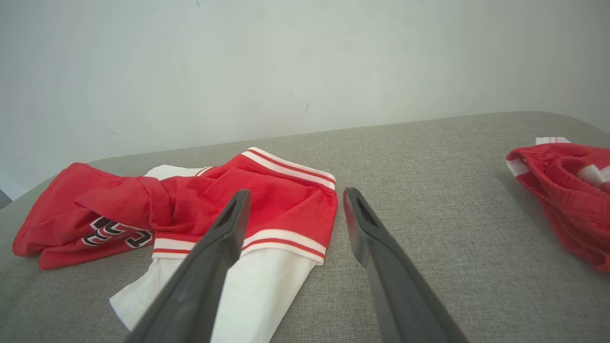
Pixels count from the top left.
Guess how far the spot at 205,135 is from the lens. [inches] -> 24.2
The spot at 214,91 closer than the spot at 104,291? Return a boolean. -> False
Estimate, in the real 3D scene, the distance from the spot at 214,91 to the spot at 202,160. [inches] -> 10.4
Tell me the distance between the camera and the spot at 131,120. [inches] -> 24.2
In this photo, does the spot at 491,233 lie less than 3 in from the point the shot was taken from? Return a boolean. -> False
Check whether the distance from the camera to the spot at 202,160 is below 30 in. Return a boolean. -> True
